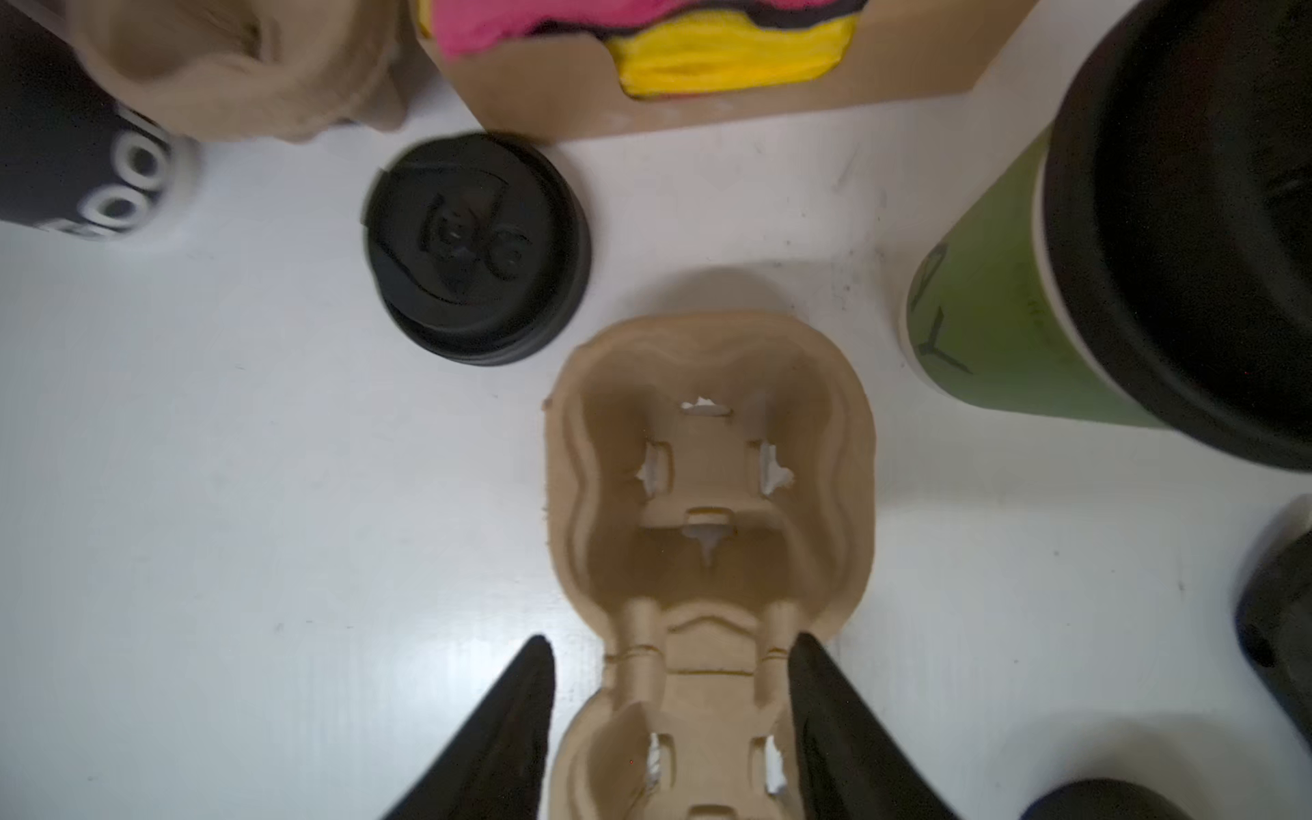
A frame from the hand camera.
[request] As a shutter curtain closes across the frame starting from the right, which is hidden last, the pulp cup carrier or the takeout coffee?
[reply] The pulp cup carrier
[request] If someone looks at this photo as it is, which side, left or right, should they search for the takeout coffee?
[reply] Right
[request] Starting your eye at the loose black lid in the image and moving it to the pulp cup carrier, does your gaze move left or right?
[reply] Right
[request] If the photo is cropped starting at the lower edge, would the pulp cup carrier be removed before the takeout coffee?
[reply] Yes
